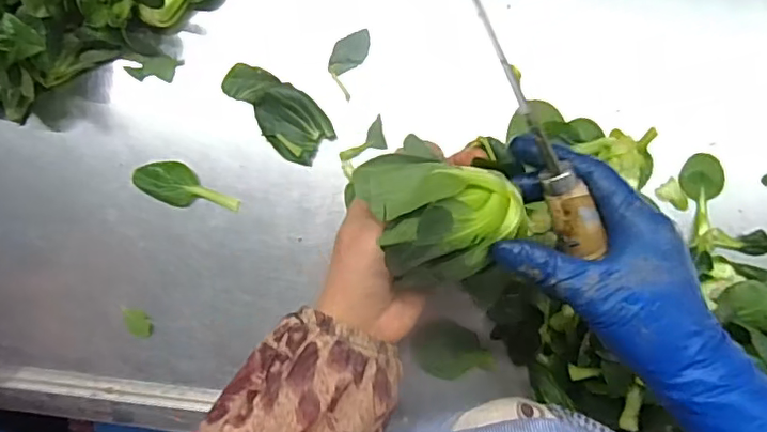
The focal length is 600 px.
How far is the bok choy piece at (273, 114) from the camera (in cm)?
47.4
